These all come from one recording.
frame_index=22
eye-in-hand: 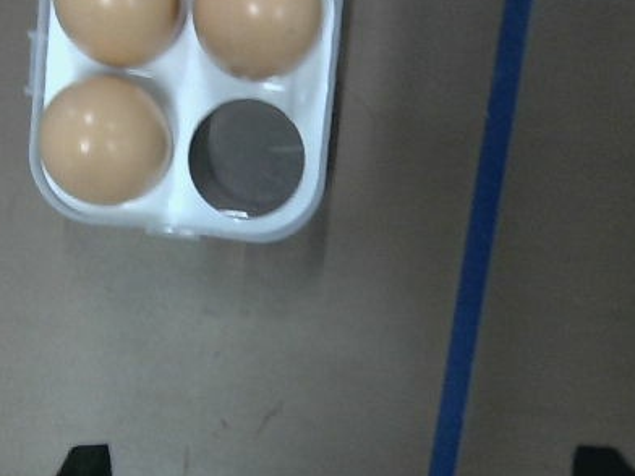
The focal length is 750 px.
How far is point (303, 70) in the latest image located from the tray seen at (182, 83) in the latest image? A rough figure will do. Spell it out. four centimetres
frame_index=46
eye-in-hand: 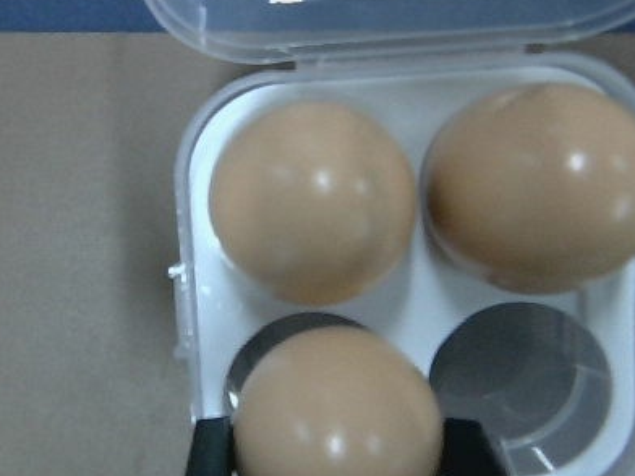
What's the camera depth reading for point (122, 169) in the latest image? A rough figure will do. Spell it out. nineteen centimetres
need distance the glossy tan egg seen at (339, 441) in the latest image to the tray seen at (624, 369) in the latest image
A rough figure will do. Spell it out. eight centimetres
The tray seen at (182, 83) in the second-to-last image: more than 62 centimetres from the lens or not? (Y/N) N
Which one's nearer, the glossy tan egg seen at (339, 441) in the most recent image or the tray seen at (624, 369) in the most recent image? the glossy tan egg
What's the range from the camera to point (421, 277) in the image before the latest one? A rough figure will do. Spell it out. twenty-nine centimetres
